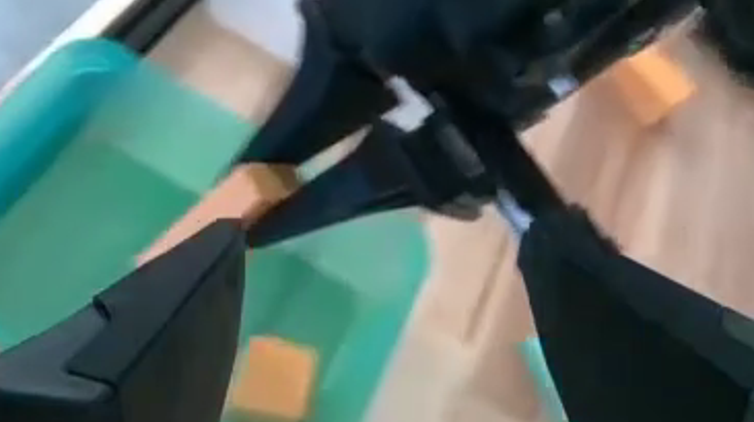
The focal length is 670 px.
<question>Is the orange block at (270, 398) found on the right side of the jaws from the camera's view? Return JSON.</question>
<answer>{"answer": false}</answer>
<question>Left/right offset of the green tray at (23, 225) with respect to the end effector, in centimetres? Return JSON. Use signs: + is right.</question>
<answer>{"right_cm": -15.6}</answer>
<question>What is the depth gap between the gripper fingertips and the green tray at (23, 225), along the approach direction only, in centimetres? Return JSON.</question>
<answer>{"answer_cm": 17.8}</answer>
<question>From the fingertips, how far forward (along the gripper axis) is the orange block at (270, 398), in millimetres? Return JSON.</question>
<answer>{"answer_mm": 121}</answer>
